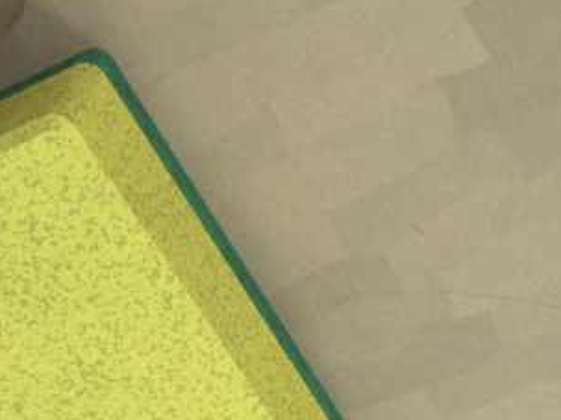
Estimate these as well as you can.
Question: Say the depth of the sponge at 65,361.
Answer: The depth is 20.1 centimetres.

Question: Is it more than 12 centimetres from the camera to the point at 19,361?
Answer: Yes

Question: Distance of the point at 328,117 from camera < 8 centimetres?
Answer: No

Question: Give me the range from the camera to the point at 360,210.
Answer: It's roughly 21.7 centimetres from the lens.

